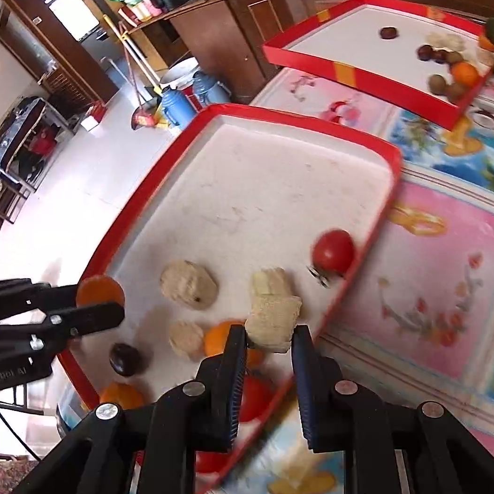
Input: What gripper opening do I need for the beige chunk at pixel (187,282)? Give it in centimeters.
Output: 3.0
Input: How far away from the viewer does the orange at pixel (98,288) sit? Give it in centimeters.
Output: 17.1
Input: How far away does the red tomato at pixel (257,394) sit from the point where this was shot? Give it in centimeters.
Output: 15.8
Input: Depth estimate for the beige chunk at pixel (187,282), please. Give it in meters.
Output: 0.195
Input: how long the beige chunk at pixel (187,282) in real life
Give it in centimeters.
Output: 4.5
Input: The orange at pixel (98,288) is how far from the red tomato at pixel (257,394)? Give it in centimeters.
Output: 12.5
